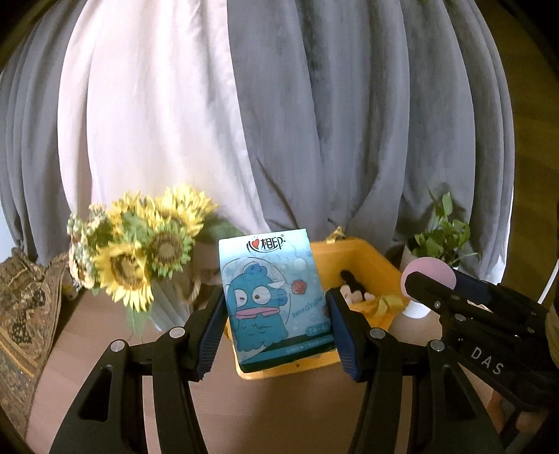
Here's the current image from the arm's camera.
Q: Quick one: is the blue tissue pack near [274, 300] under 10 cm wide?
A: Yes.
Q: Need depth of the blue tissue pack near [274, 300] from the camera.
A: ~9.9 cm.
